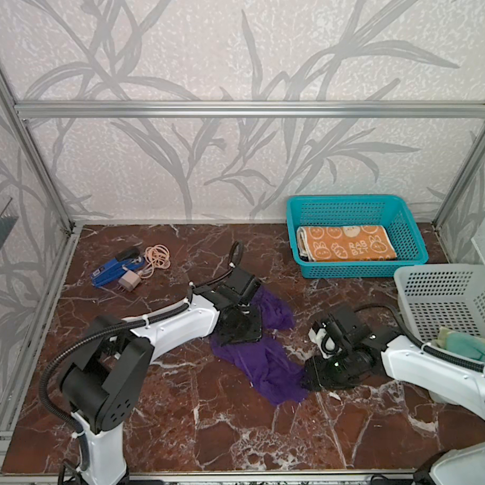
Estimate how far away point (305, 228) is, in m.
1.143
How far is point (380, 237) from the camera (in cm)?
117.2
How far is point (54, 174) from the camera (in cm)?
113.8
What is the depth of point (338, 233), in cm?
117.4
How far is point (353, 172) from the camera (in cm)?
115.8
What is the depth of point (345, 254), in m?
1.130
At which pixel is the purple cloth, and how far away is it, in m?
(267, 364), 0.902 m
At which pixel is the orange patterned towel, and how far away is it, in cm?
(318, 243), 114.0 cm
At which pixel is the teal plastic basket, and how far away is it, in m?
(391, 211), 1.195 m
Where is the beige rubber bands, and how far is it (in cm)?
(157, 256), 114.7 cm
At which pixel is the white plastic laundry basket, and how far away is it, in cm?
(423, 300), 106.4 cm
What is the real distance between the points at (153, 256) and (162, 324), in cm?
60.1
